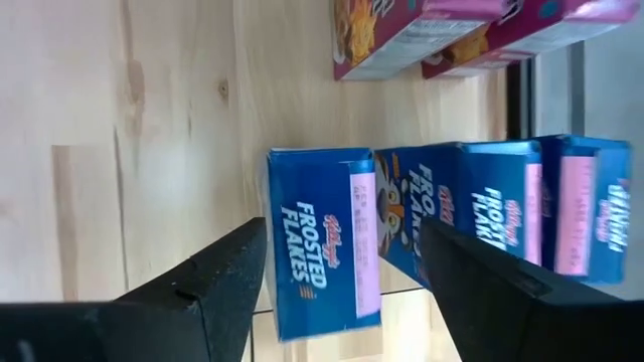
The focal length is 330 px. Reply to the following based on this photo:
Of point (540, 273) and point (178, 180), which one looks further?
point (178, 180)

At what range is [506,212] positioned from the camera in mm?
136

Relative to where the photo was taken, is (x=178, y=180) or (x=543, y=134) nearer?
(x=178, y=180)

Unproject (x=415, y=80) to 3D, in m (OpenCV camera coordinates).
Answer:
(0.076, -0.077, 0.260)

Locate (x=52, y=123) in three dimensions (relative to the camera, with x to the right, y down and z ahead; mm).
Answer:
(-201, -41, 244)

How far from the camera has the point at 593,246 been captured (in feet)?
0.492

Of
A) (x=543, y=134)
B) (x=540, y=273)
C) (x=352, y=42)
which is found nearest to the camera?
(x=540, y=273)

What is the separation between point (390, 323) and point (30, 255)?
307 millimetres

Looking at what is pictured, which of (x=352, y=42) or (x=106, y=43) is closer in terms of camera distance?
(x=352, y=42)

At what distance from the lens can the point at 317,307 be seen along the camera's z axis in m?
0.120

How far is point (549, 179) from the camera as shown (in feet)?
0.491

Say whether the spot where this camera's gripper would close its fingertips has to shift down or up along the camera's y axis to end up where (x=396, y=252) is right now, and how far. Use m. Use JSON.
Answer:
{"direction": "down", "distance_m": 0.025}

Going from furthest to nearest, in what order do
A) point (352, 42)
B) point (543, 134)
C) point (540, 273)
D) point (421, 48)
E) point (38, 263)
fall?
point (543, 134) → point (38, 263) → point (352, 42) → point (421, 48) → point (540, 273)

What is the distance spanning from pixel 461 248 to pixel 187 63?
256 millimetres

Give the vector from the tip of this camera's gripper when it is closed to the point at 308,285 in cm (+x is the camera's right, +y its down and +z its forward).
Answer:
(-1.5, 2.0, 1.0)

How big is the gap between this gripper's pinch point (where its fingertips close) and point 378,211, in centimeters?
10.8

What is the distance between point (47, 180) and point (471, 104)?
1.117 ft

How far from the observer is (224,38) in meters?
0.269

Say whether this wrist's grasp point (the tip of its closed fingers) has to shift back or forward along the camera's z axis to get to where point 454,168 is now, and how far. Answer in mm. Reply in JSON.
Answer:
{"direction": "forward", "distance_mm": 32}

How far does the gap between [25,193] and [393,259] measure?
0.271m

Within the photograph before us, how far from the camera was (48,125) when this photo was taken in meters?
0.243

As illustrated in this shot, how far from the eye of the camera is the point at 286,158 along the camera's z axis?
11.8 cm

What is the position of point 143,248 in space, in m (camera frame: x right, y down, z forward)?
(-0.142, 0.057, 0.263)

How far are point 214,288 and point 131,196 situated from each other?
0.233 metres

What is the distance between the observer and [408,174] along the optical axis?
0.177m

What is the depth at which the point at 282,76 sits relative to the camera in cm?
23.7

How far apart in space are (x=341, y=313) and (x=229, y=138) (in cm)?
19.2
